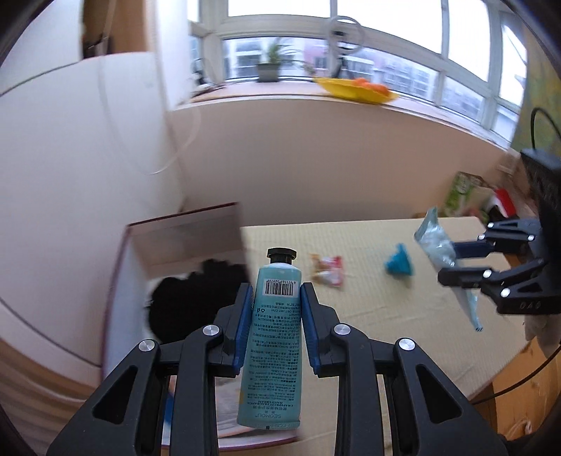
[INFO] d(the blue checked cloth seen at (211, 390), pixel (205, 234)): not in this picture
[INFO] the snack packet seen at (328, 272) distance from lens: 13.2 in
